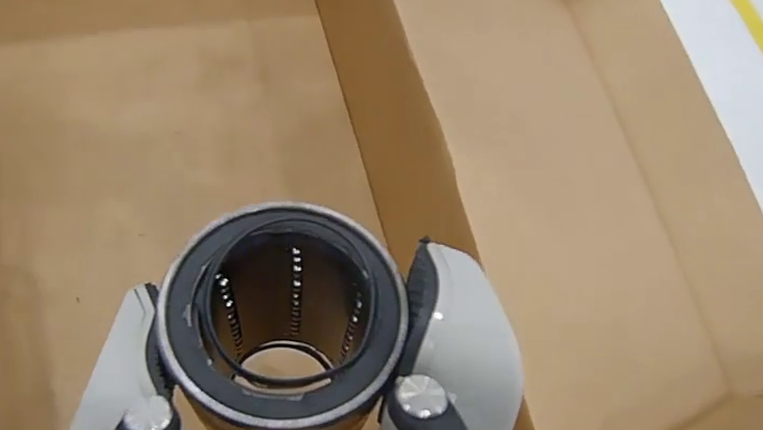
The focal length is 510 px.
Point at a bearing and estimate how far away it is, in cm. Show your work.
Pixel: (289, 404)
Edges: (189, 399), (393, 261)
Size in the image = sqrt((393 - 189)**2 + (399 - 261)**2) = 246 px
Real size ~ 5.1 cm
Distance = focal length * real size / size in the image = 510 * 5.1 / 246 = 10.6 cm
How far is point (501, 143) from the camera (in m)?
0.230
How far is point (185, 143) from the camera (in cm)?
26.4
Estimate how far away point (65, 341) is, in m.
0.229
